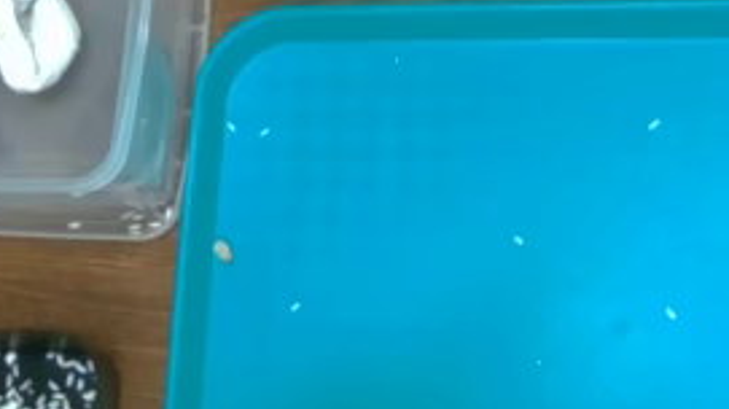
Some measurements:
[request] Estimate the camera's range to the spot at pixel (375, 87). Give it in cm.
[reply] 44.0 cm.
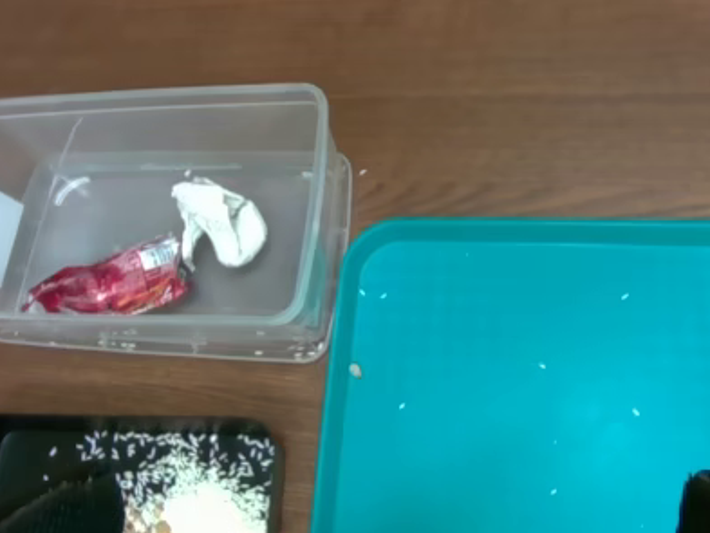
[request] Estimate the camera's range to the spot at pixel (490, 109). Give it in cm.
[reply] 52.0 cm.
